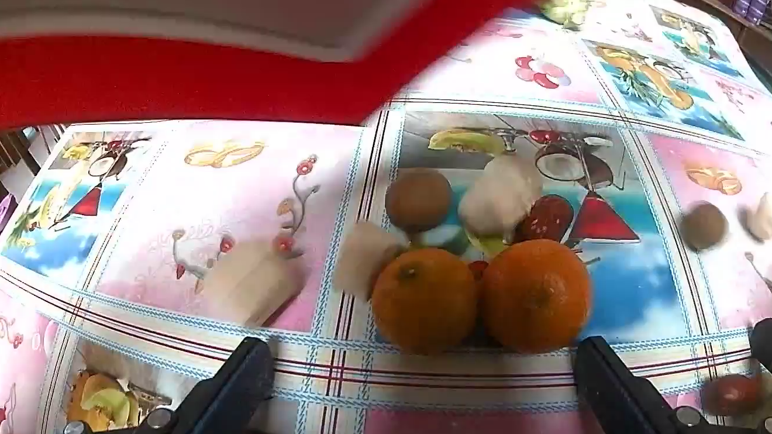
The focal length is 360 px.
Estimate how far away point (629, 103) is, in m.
0.20
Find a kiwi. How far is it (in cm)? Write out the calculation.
Pixel: (417, 199)
Endpoints: (392, 225), (443, 175)
Span in the image = √((443 - 392)² + (225 - 175)²) = 71 px
Actual span ≈ 2.6 cm
Distance from the camera = focal length × actual span / span in the image = 360 × 2.6 / 71 = 13.2 cm
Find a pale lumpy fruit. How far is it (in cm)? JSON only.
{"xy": [500, 196], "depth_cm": 14.6}
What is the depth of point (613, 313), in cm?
11.9
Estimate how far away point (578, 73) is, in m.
0.22
